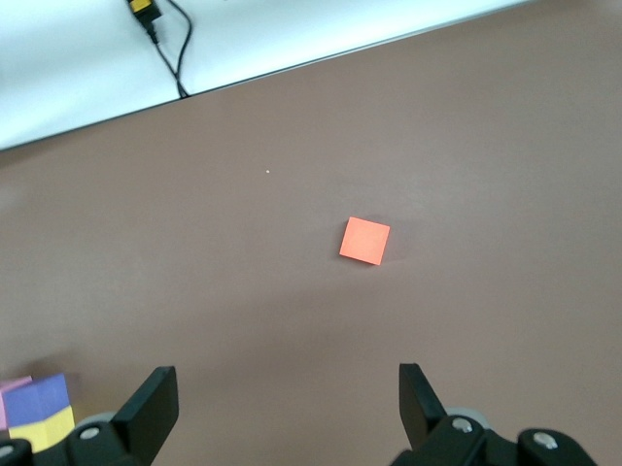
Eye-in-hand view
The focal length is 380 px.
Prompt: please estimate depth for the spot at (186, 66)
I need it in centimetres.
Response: 65.0 centimetres.

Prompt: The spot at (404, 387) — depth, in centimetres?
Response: 14.0 centimetres.

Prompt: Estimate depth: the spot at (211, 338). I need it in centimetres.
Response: 63.8 centimetres.

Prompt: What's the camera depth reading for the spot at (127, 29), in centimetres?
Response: 64.5 centimetres.

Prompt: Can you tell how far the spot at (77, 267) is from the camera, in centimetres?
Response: 66.7 centimetres.

